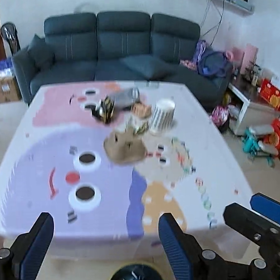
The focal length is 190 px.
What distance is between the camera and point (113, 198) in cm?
36.0

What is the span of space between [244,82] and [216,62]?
1.586 ft

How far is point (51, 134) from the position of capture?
1.594 ft

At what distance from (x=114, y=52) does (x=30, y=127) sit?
1.63m

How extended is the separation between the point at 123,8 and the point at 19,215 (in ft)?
7.35

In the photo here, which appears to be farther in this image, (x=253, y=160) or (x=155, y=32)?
(x=155, y=32)

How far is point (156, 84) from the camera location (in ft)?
2.65

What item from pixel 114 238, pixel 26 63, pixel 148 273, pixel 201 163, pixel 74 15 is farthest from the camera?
pixel 74 15

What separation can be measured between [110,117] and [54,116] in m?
0.19

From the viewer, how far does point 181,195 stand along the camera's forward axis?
1.264ft

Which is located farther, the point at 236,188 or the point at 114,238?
the point at 236,188

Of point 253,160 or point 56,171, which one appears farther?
point 253,160

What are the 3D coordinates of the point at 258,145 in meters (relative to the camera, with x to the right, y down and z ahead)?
(1.062, 0.010, 1.457)

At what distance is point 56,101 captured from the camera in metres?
0.63

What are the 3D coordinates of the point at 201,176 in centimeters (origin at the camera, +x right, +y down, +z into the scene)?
(14.9, 8.2, 43.6)

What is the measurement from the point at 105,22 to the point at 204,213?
6.511 feet

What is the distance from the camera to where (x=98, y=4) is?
1.73 meters

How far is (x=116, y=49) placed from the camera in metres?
1.84

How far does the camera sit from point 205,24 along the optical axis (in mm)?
1957

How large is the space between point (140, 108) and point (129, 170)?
22.0 cm

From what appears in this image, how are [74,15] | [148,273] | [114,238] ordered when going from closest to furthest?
[114,238] → [148,273] → [74,15]

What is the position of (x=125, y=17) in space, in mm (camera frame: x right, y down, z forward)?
(-84, -1302, 1699)

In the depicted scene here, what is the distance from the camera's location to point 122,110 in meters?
0.61
